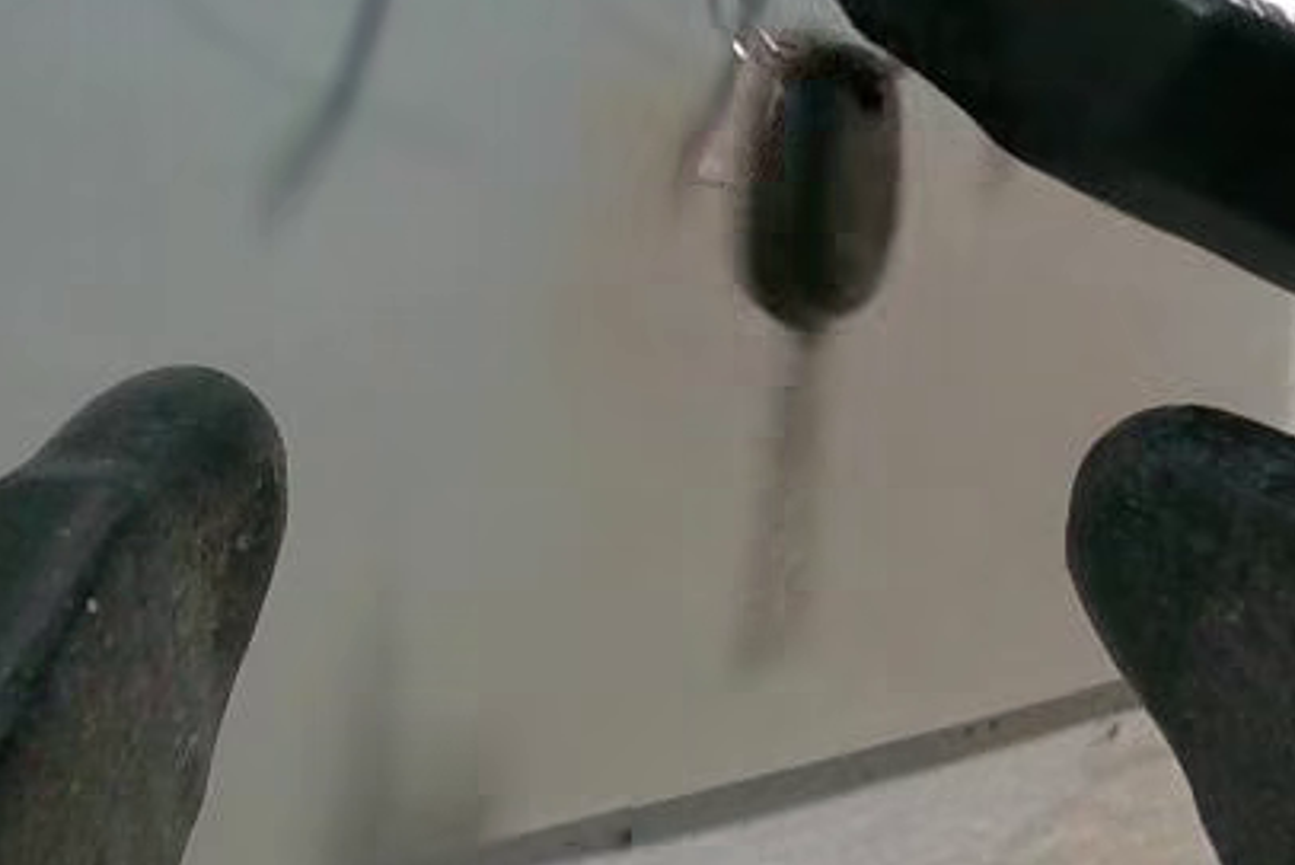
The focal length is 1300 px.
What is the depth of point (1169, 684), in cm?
9.0
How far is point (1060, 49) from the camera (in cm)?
12.0
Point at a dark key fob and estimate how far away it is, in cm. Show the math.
Pixel: (824, 151)
Edges: (812, 331), (834, 41)
Apparent size = √((834 − 812)² + (331 − 41)²) = 291 px
True size ≈ 3.7 cm
Distance = focal length × true size ÷ apparent size = 1300 × 3.7 ÷ 291 = 16.5 cm
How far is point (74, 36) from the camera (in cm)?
17.3
